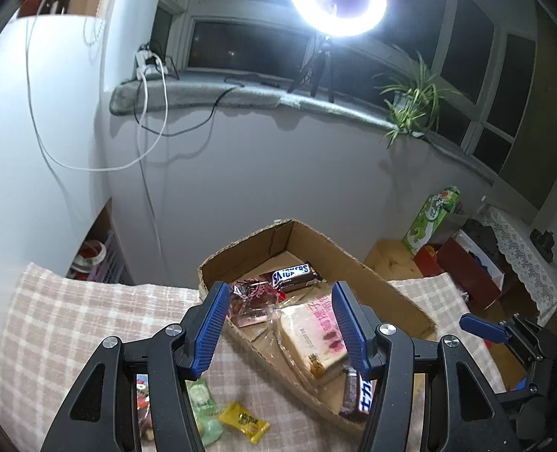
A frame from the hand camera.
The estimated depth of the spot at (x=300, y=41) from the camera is 94 centimetres.
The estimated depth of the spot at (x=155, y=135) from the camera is 47 centimetres.
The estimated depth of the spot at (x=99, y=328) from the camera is 18 centimetres.
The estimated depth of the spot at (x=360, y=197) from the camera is 70 centimetres.
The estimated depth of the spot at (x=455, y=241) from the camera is 61 centimetres.
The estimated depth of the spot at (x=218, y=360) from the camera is 21 centimetres.
